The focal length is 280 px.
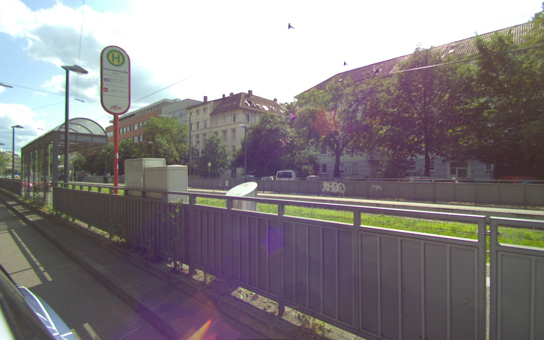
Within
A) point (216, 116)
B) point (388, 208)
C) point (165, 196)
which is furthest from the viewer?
point (216, 116)

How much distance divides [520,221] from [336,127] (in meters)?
21.1

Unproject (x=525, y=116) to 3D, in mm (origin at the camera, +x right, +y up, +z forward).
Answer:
(15922, 3191, 17482)

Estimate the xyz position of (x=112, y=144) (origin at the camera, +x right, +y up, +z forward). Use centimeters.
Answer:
(-313, 49, 571)

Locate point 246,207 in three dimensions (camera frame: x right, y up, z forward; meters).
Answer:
(-0.95, -1.71, 12.90)

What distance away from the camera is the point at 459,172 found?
32.8 m

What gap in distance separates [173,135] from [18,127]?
1369 inches

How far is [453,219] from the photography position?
9.17m

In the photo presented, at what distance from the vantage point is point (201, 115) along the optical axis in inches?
2699

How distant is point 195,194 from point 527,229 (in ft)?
28.6

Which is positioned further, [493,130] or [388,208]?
[493,130]

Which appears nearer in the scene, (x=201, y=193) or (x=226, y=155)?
(x=201, y=193)

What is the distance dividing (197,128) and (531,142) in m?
63.7

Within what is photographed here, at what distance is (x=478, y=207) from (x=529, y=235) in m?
3.19

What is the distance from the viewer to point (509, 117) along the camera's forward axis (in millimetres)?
17254

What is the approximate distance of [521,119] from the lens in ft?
57.0

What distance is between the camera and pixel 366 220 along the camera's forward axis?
29.6ft

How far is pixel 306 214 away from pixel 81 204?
23.1 ft

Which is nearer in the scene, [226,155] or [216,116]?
[226,155]

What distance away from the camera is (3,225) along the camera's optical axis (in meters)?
8.63

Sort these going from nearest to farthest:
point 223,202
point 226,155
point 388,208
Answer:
point 388,208, point 223,202, point 226,155

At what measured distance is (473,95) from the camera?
21.0 metres

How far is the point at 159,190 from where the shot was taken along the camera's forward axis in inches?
158
